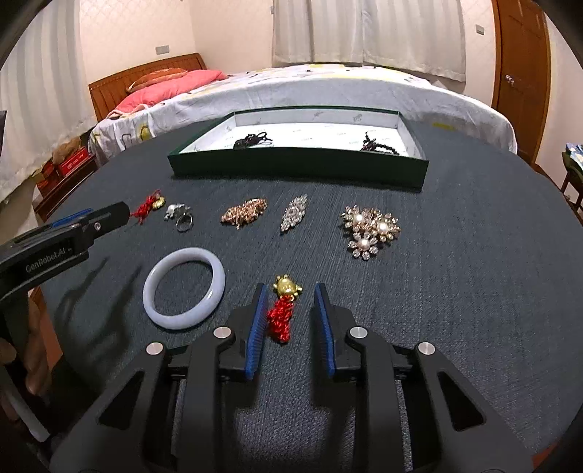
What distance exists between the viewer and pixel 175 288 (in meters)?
0.154

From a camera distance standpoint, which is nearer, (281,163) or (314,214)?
(314,214)

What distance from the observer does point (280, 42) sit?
1.435 m

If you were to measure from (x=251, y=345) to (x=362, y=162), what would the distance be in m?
0.197

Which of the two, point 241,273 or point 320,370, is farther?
point 241,273

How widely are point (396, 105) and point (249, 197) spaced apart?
1.689ft

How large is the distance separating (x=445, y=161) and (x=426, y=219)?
16.8cm

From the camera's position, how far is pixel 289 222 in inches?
7.32

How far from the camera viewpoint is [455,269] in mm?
138

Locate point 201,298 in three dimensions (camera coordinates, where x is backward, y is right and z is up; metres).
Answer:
(-0.146, -0.064, -0.045)

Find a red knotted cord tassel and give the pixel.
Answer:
(284, 309)

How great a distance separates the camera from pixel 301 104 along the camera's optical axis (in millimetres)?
568

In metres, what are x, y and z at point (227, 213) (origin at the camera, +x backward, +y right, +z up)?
(-0.203, -0.059, 0.020)

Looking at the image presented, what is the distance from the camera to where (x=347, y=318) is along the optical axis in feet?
0.293

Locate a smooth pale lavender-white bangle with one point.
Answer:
(184,287)

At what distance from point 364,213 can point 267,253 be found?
0.276 feet

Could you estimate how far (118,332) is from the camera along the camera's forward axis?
125mm

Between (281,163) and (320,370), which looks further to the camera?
(281,163)

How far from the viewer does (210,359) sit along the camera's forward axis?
63 millimetres

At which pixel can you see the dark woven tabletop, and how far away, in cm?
(473, 291), 12.1 cm
